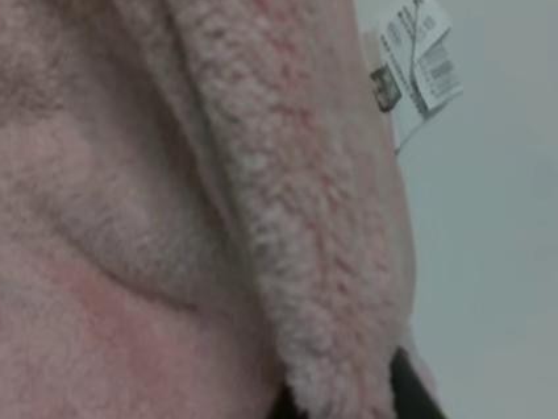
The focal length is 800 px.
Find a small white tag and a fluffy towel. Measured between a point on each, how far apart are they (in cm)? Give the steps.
Small white tag: pixel (413, 70), depth ≈ 19.7 cm
Fluffy towel: pixel (50, 270), depth ≈ 17.7 cm
Difference across the image ≈ 9.5 cm
Depth difference = 19.7 - 17.7 = 2.0 cm
Total distance = sqrt(difference across the image^2 + depth difference^2) = sqrt(9.5^2 + 2.0^2) = 9.7 cm
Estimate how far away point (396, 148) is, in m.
0.199
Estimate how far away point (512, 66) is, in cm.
20.3
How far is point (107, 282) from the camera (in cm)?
17.8
